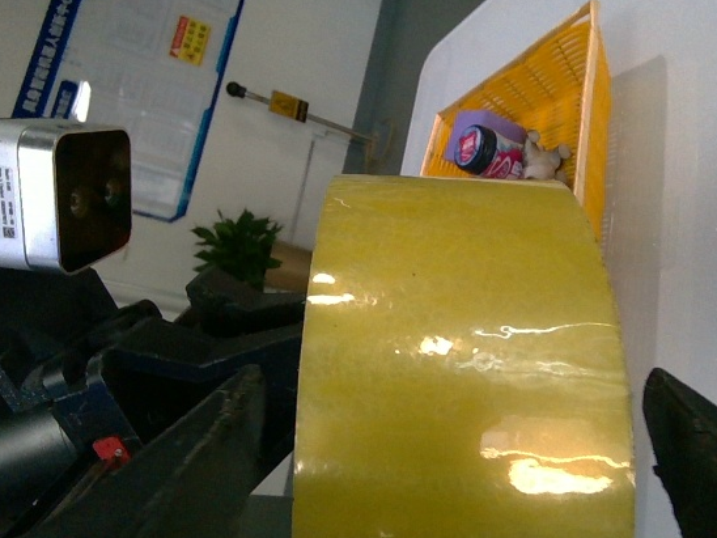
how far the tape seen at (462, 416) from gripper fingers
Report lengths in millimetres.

19 mm

